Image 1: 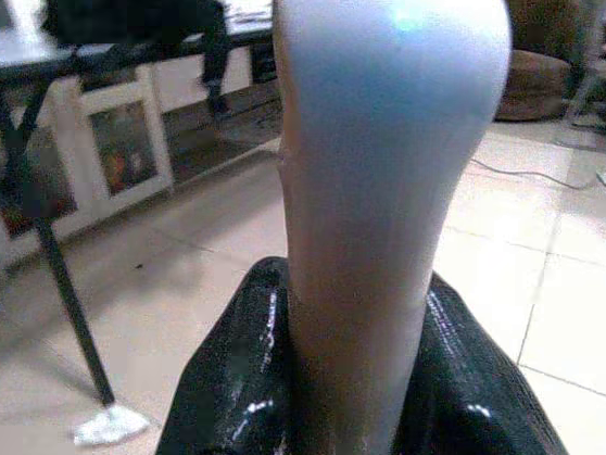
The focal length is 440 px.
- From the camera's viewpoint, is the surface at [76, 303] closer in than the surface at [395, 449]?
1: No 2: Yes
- 1
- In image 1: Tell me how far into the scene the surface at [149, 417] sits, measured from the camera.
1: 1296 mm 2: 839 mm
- 2
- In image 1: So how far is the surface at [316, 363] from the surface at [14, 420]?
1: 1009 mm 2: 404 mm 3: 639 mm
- 1
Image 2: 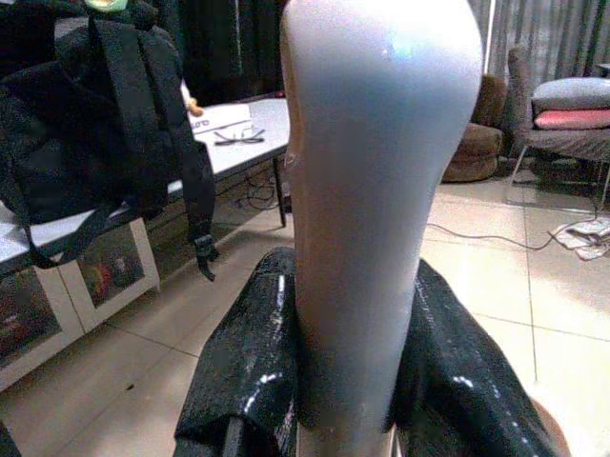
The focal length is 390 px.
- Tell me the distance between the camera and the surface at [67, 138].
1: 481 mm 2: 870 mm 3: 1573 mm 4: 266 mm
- 1
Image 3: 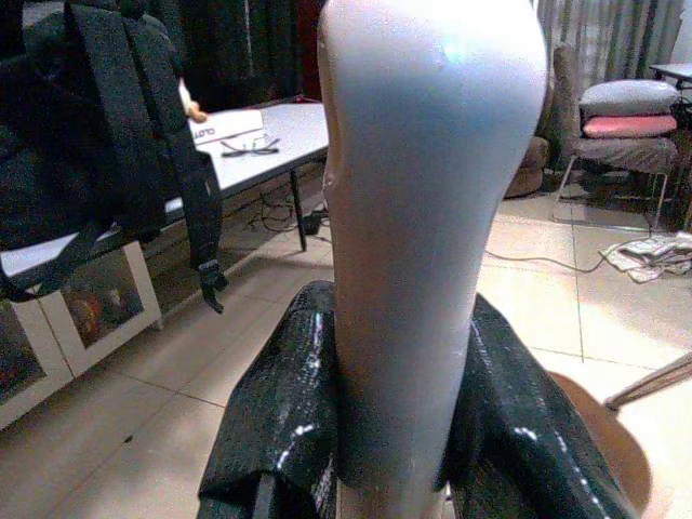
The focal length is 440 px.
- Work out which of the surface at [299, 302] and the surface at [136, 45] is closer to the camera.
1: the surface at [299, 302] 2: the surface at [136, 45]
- 1
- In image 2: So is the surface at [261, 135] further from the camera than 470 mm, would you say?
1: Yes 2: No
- 1
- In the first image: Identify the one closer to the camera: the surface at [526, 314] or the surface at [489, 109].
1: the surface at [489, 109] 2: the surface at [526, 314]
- 1
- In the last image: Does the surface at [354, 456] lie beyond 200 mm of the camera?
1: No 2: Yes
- 1
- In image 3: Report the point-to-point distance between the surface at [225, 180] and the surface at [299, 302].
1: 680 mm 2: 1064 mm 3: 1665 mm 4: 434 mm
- 1
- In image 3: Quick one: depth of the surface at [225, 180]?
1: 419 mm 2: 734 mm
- 2
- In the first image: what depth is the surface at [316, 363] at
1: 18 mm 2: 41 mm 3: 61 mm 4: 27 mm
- 3
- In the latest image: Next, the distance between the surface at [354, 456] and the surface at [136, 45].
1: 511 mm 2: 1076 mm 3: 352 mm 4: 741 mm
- 1
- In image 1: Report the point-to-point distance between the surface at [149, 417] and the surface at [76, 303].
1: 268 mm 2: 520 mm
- 1
